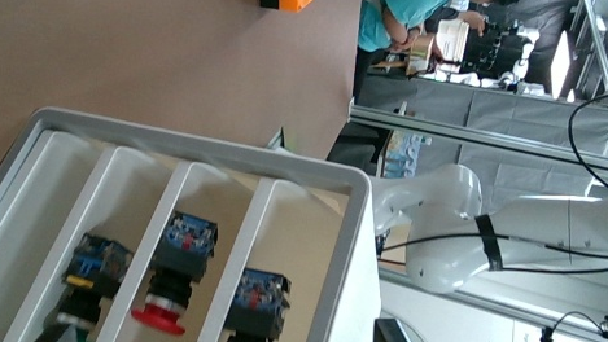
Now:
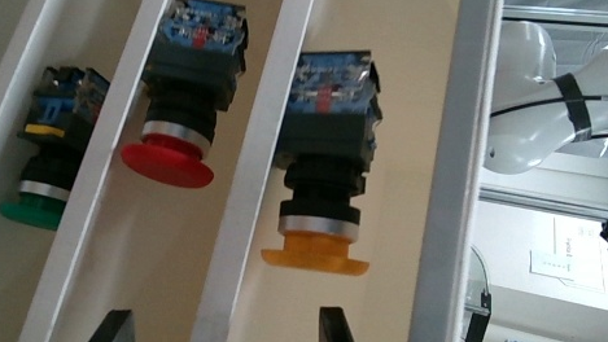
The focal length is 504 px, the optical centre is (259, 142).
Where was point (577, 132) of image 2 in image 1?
[491, 263]
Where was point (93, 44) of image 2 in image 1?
[117, 217]
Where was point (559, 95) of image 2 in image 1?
[477, 231]
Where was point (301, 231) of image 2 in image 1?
out of view
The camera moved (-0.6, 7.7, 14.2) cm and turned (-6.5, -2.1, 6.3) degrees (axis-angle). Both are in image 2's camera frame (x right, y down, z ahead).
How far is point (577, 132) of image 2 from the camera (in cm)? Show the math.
Same point in image 1: (491, 263)
Lens distortion: small
Corrected for the turn = (491, 263) rotated by (6.5, 2.1, -6.3) degrees = (518, 179)
Disparity in x = 518 - 577 = -59 px
Pixels from centre = 518 - 259 = 259 px
Depth = (focal length * move right - pixels from centre * move ahead) / disparity = (504 * (-0.6) - 259 * 14.2) / (-59) = (-302.4 - 3677.8) / (-59) = -3980.2 / (-59) = 67.5 cm
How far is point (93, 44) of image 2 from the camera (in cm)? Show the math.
Same point in image 1: (117, 217)
Lens distortion: small
Corrected for the turn = (117, 217) rotated by (6.5, 2.1, -6.3) degrees = (144, 173)
Disparity in y = 173 - 44 = 129 px
Pixels from centre = 173 - 142 = 31 px
Depth = (focal length * move down - pixels from centre * move ahead) / disparity = (504 * 7.7 - 31 * 14.2) / 129 = (3880.8 - 440.2) / 129 = 3440.6 / 129 = 26.7 cm
